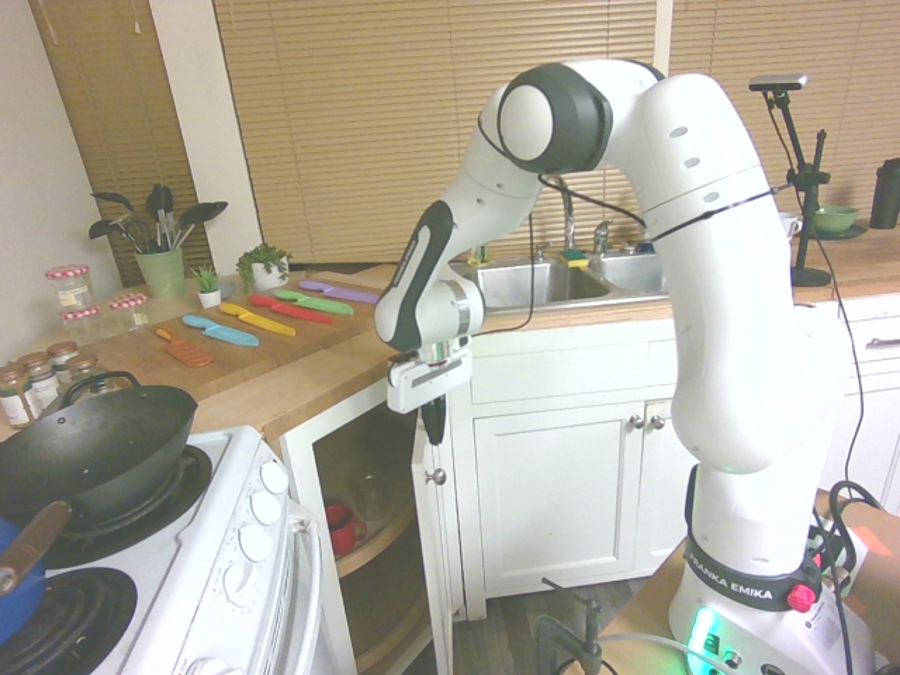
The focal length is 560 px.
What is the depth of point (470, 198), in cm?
71.0
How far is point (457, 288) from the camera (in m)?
0.88
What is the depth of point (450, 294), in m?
0.86
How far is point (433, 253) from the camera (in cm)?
74.2
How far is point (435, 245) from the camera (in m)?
0.74
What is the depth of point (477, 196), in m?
0.70
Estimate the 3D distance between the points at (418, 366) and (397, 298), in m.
0.19
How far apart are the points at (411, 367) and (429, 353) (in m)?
0.04
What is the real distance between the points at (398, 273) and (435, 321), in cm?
9.3
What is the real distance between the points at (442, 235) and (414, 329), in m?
0.16
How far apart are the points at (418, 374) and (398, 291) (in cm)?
21.1
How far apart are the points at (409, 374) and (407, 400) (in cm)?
4.4
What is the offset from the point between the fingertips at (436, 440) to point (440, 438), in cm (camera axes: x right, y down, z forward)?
0.8, -0.7, -0.8
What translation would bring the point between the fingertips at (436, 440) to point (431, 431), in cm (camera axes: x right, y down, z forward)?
-1.0, -2.2, -1.7
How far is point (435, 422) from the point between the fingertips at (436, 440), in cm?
4.7
